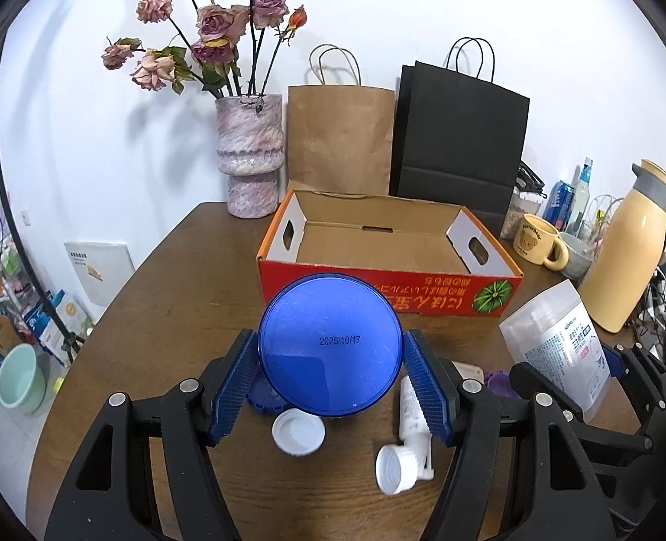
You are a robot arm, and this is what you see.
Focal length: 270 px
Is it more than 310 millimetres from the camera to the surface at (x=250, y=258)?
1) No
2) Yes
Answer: 2
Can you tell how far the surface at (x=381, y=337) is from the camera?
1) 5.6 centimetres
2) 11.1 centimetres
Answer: 2
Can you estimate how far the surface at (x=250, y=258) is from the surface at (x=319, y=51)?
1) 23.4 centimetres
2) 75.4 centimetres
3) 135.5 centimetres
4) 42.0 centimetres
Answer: 4
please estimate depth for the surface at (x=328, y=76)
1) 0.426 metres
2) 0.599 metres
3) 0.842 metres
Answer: 1
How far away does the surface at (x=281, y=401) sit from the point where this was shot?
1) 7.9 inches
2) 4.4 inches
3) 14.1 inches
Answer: 1
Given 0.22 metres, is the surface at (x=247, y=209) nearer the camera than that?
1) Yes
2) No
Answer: 2
